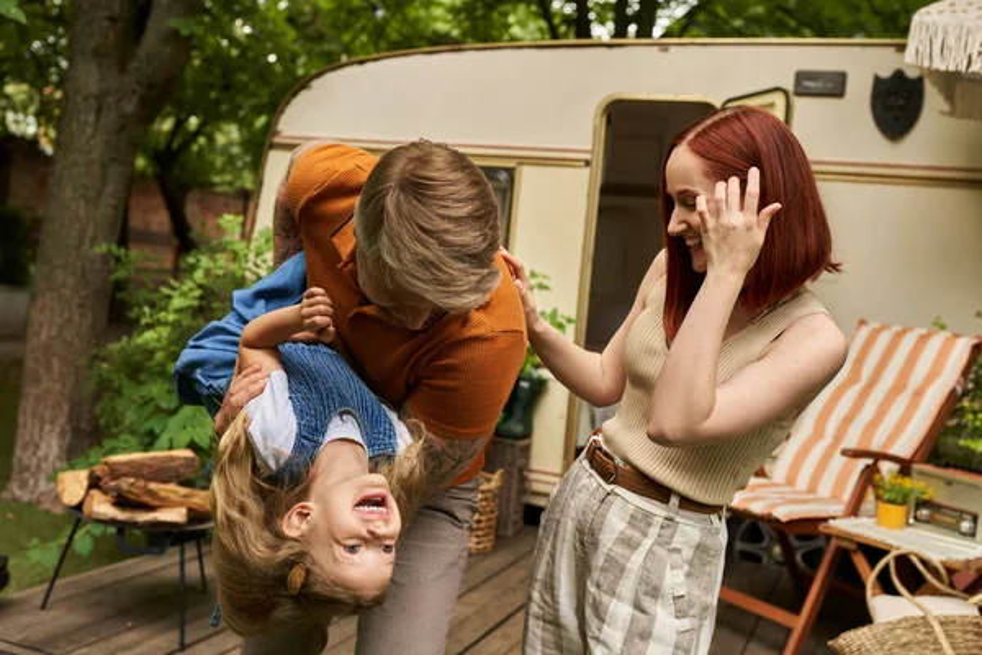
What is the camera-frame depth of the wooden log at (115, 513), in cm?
396.3
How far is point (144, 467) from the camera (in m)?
4.285
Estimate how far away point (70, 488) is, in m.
4.129
